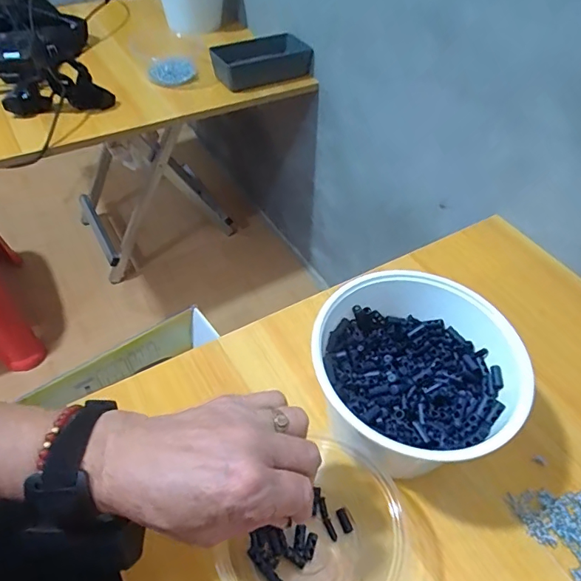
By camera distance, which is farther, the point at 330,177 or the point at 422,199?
the point at 330,177

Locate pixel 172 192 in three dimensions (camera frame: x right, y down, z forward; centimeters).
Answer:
(-31.1, -25.8, 120.5)

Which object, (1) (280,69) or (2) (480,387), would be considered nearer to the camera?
(2) (480,387)

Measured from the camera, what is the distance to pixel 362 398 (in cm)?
36.6

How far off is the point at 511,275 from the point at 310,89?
0.559m

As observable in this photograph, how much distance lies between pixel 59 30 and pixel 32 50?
0.582 ft

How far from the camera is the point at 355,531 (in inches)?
14.78

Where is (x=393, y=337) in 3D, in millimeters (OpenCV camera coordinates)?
(98, 45, 436)

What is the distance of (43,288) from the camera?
121.9cm

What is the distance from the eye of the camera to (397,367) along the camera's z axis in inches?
15.85

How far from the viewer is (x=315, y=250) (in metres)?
1.127

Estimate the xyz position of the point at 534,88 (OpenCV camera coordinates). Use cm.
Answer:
(29.1, -24.1, 54.6)

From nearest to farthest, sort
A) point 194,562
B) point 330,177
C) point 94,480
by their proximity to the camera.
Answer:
point 94,480, point 194,562, point 330,177

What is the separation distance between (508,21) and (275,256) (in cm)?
83.0

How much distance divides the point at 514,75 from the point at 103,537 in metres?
0.632

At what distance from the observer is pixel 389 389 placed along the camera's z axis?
0.378 metres

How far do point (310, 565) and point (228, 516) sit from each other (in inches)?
5.34

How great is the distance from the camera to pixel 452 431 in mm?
352

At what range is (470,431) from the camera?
1.151 ft

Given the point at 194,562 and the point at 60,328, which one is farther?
the point at 60,328

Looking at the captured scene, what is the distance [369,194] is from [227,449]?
0.747 m

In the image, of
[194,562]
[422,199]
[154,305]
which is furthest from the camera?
[154,305]

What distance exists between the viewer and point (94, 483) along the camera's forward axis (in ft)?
0.872
